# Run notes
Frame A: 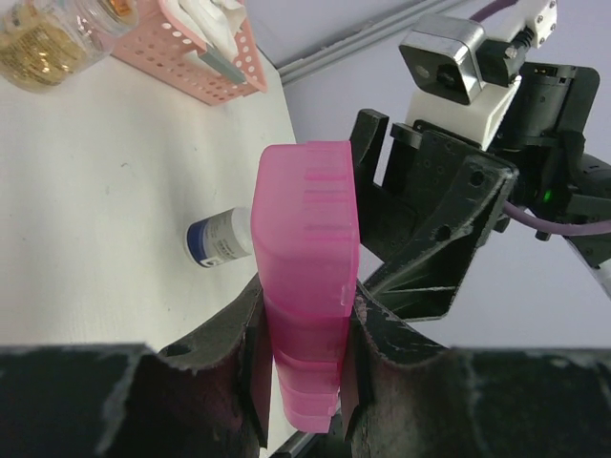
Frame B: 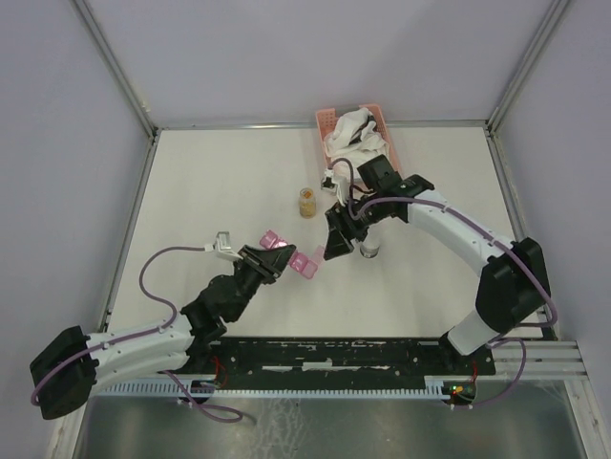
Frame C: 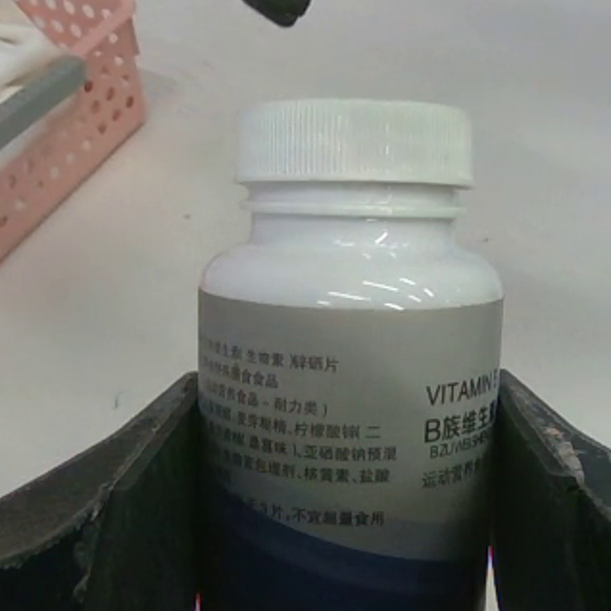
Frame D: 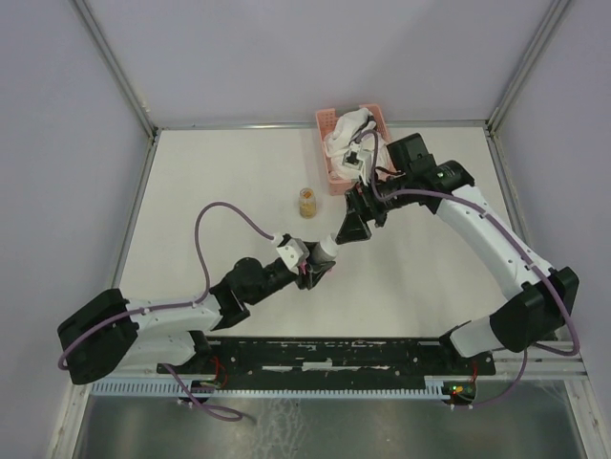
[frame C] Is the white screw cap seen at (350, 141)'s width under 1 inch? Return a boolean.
True

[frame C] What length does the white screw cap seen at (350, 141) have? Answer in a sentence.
My estimate is 1.3 inches.

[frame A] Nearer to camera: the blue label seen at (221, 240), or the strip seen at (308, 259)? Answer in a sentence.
It looks like the strip is nearer.

